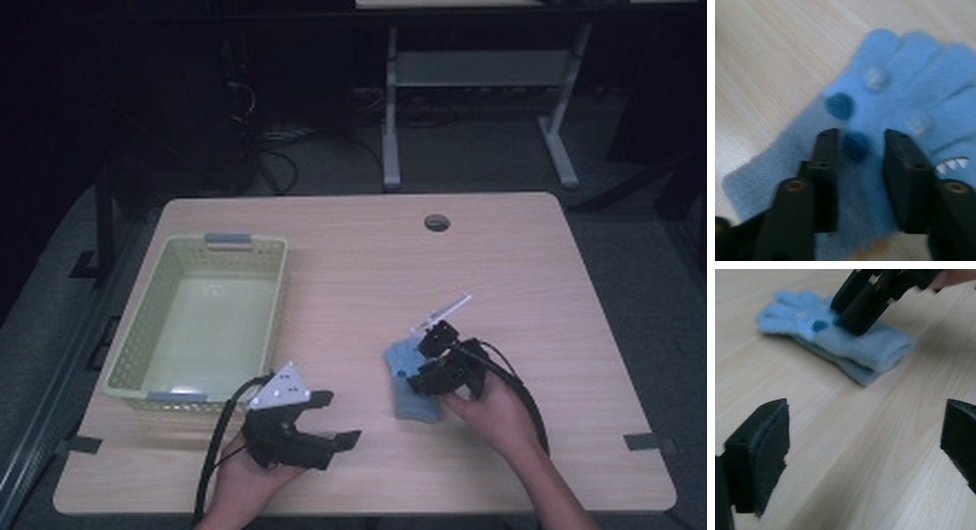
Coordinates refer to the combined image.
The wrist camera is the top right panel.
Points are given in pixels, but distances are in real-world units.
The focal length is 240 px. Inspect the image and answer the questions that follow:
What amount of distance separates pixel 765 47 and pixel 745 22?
0.081ft

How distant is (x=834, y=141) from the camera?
80 millimetres

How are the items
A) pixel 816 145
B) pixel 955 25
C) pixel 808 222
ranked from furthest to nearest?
1. pixel 955 25
2. pixel 816 145
3. pixel 808 222

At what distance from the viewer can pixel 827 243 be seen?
0.080 meters

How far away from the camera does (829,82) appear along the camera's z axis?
0.139 metres

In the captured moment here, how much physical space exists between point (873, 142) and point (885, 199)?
0.069 ft

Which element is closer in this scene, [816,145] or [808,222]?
[808,222]

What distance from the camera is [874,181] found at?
0.286 ft

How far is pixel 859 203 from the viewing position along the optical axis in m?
0.084

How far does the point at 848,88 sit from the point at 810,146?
1.07 inches

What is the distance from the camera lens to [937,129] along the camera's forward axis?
9.2 centimetres

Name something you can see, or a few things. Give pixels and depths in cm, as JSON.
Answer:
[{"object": "glove", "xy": [911, 102], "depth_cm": 9.4}]

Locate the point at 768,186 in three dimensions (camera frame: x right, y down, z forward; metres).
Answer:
(-0.029, 0.021, 0.088)

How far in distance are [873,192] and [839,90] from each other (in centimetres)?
4.1

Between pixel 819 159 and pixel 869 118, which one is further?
pixel 869 118

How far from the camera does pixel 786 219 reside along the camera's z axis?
53 mm

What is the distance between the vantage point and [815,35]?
5.73 inches

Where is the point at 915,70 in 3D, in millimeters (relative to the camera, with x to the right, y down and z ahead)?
(29, -25, 99)
